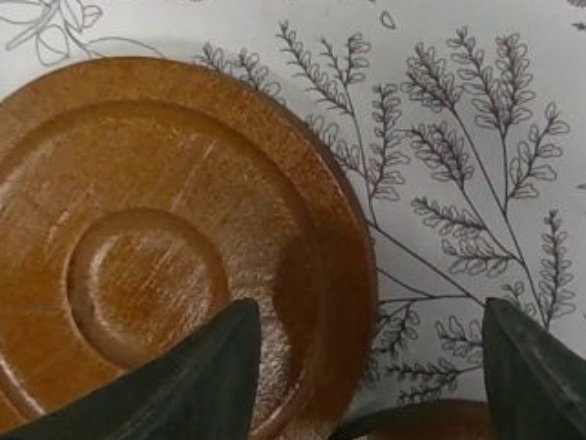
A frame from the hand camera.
In three-dimensional space, how far apart are the spot at (333, 185) and the spot at (484, 422) in cm? Format: JSON
=> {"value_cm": 6.4}
Find the distance between the spot at (548, 198) and the camera. (in cm) Format: JSON
=> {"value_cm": 15.7}
For this image, is the camera closer to the spot at (344, 293) or not, when compared with the spot at (117, 398)? Format: JSON
=> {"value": false}
